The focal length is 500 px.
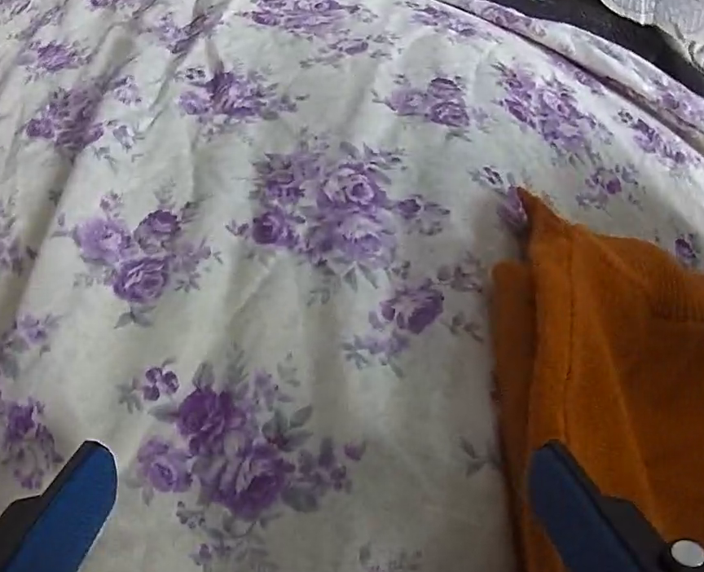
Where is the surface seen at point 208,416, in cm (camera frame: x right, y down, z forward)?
(-4.1, 3.7, 13.5)

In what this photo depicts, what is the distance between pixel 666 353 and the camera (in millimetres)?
167

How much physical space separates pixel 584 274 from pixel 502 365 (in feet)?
0.14

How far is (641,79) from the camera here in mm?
295

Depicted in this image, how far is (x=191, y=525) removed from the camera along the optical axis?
11.4 centimetres

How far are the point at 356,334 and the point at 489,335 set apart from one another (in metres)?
0.04

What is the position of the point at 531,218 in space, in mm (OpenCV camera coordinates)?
(70, -26, 184)

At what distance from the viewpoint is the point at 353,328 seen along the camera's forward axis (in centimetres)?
15.7

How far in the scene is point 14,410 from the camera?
112mm

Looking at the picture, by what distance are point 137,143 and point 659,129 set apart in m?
0.32

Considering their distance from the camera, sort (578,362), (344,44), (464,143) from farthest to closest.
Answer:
(344,44), (464,143), (578,362)

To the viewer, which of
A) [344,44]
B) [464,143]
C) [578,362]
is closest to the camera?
[578,362]

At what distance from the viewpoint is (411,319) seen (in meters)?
0.16

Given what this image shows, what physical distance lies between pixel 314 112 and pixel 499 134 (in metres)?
0.09

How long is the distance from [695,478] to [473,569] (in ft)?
0.31

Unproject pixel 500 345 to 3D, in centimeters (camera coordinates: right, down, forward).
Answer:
(4.8, 1.9, 15.5)

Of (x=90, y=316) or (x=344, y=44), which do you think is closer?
(x=90, y=316)

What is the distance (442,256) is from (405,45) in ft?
0.51

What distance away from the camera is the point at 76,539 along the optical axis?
3.12 inches

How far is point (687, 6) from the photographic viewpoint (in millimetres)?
355

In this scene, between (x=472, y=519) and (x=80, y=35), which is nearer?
(x=472, y=519)

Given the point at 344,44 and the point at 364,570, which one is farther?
the point at 344,44

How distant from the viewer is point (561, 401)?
0.426 feet
